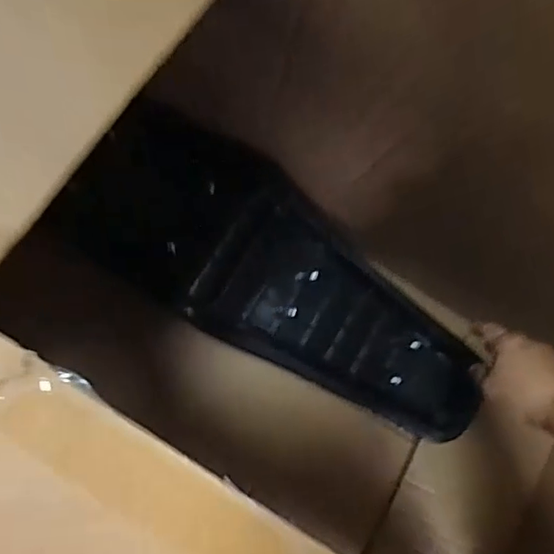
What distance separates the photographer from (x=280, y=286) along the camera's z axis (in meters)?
0.661

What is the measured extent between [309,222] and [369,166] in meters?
0.175

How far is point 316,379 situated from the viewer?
0.679 meters

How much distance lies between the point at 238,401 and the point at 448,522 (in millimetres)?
333

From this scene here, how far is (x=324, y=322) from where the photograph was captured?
0.681m

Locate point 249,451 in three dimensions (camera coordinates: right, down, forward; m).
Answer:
(-0.038, 0.241, 0.760)

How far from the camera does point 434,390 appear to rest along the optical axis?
0.699m

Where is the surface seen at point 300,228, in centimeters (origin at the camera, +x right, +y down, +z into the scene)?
(2.9, -5.8, 65.7)

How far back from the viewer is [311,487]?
2.531 feet

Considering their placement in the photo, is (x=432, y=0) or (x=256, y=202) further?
(x=256, y=202)

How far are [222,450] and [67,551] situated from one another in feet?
1.821

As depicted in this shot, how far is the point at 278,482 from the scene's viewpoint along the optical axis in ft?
2.515

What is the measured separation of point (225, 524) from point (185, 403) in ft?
1.804

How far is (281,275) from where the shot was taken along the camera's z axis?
2.166 feet

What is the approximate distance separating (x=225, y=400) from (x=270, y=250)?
9.38 inches

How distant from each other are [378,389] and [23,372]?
55.1 centimetres

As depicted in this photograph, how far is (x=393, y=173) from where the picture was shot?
47.4 cm

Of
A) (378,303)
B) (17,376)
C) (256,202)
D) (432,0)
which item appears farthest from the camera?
(378,303)

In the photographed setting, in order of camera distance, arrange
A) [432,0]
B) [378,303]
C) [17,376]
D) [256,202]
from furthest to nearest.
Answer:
1. [378,303]
2. [256,202]
3. [432,0]
4. [17,376]

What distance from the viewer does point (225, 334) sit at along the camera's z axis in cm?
63.2

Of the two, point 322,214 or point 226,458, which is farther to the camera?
point 226,458

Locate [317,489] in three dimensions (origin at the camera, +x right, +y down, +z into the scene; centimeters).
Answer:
(5.6, 29.9, 77.2)

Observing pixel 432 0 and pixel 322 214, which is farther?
pixel 322 214
